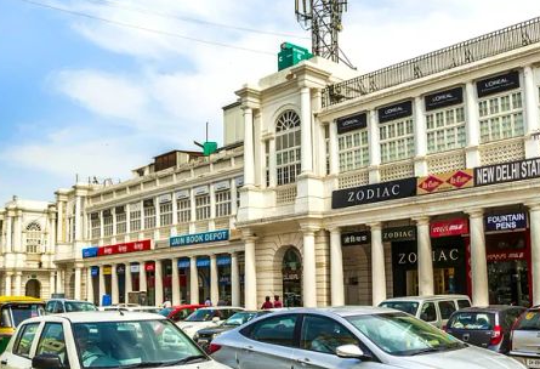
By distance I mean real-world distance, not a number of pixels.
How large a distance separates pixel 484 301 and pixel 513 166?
16.2 feet

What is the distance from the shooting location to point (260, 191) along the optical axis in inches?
1314

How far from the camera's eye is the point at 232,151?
3974 centimetres

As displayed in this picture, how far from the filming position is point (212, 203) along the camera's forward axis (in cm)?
4082

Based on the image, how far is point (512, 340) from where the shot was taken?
1253cm

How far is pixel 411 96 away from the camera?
88.7ft

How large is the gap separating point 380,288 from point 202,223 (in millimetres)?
16326

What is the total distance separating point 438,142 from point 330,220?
6.43 meters

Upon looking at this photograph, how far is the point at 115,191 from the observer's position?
169 feet

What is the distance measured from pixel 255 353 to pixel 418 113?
1959 cm

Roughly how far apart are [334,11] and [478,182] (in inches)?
719

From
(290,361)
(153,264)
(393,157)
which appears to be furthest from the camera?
(153,264)

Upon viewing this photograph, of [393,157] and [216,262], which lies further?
[216,262]

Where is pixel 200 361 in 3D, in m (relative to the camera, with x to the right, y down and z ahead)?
(-0.74, 1.90, 7.21)

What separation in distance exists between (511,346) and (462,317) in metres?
1.68

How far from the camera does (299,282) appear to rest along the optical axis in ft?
106

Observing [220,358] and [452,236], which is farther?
[452,236]

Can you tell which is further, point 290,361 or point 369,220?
point 369,220

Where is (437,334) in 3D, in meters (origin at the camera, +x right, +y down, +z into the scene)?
(2.11, 1.89, 8.33)

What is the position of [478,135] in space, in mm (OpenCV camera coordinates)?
(7790, -1835, 24619)

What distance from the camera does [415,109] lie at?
26.8 meters

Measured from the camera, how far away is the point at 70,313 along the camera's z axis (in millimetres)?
7878

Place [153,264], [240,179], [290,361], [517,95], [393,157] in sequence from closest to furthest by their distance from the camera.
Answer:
[290,361]
[517,95]
[393,157]
[240,179]
[153,264]
